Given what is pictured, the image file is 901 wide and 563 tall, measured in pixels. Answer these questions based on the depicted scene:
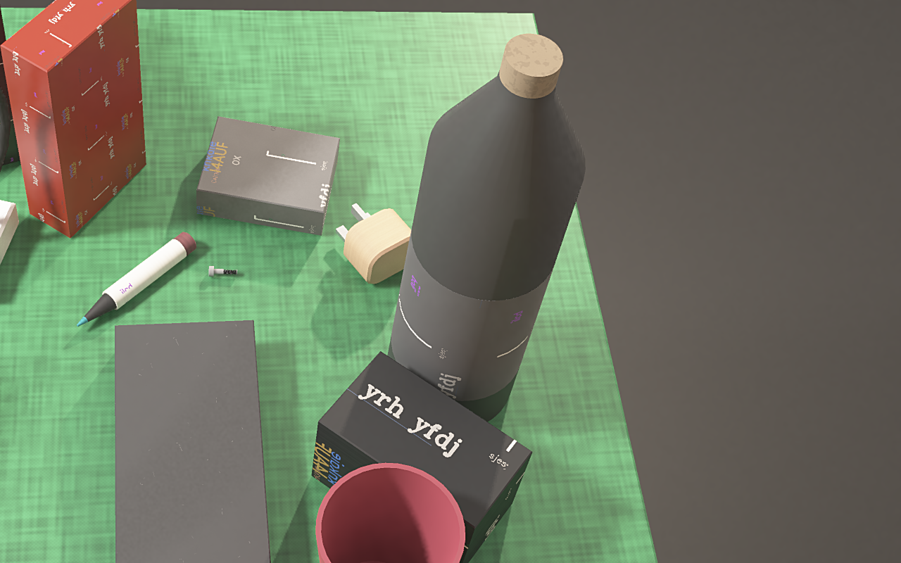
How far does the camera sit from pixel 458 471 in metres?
0.83

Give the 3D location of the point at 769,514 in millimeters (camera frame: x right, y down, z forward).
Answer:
(453, 331, 1971)

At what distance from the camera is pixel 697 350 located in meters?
2.12

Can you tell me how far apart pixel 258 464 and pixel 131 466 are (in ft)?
0.25

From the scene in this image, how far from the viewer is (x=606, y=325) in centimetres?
212.1

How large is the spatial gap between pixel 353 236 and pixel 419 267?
0.16 metres

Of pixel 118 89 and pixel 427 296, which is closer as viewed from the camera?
pixel 427 296

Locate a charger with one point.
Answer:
(376, 243)

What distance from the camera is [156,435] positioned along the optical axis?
860 mm

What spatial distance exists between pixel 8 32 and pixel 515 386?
48.5cm

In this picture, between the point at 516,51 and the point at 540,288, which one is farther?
the point at 540,288

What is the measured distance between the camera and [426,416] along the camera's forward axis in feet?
2.77

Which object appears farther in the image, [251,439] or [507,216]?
[251,439]

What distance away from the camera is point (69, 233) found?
3.170 feet

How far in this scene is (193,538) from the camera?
2.704ft

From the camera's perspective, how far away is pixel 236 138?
100.8cm

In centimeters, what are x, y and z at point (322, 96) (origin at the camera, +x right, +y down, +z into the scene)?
(-10.0, -14.4, 108.1)

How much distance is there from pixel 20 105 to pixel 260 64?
9.91 inches
